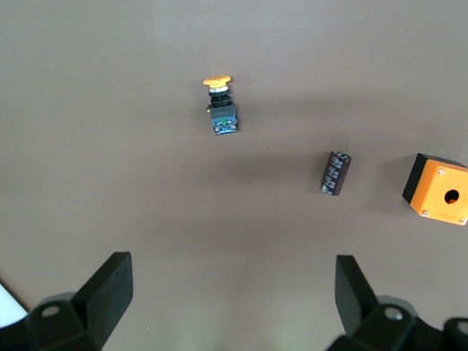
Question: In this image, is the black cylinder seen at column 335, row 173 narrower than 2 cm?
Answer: No

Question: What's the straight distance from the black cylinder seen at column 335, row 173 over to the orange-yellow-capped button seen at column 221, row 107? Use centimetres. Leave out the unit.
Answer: 19.4

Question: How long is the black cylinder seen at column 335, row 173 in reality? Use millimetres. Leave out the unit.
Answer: 65

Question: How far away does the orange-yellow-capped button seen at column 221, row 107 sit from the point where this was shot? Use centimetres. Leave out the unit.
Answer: 49.0

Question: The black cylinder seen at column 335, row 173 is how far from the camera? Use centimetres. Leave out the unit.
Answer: 51.5

